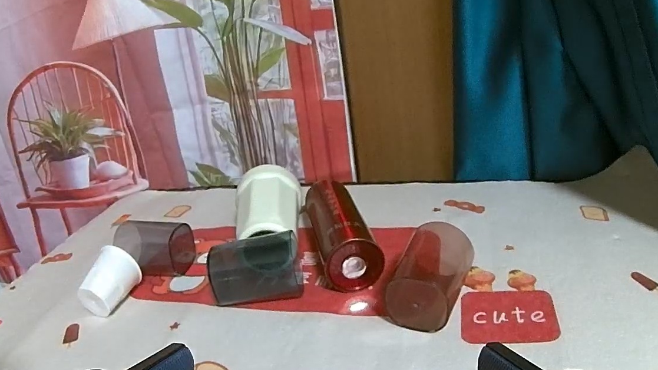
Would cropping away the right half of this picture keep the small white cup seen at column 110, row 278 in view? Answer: yes
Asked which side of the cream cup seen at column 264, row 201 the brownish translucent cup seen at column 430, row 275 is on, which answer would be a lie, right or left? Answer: left
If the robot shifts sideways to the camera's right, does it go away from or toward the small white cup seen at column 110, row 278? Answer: away from
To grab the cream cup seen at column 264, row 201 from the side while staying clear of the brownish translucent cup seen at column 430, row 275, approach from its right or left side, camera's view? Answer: left
